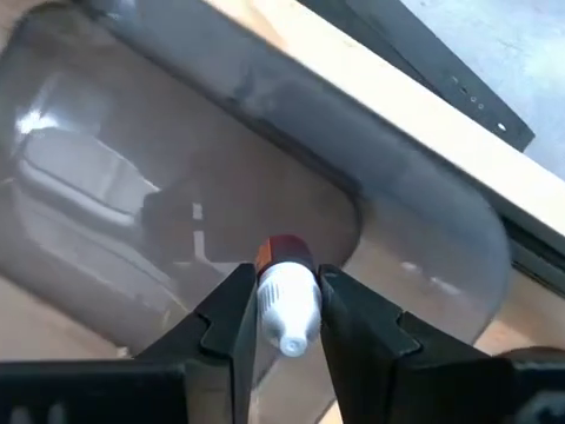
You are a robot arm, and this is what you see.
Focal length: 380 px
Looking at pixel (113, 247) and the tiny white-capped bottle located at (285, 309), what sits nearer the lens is the tiny white-capped bottle located at (285, 309).
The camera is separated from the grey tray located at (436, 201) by 16.8 centimetres.
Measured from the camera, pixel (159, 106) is 16.0 centimetres away.
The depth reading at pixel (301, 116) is 15.7 centimetres.
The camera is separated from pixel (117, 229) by 16.5 centimetres.
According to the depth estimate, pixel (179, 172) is 16.4 centimetres from the camera.
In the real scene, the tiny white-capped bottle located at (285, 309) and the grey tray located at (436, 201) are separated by 10.3 centimetres, point to point.
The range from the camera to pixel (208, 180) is 16.6 centimetres.
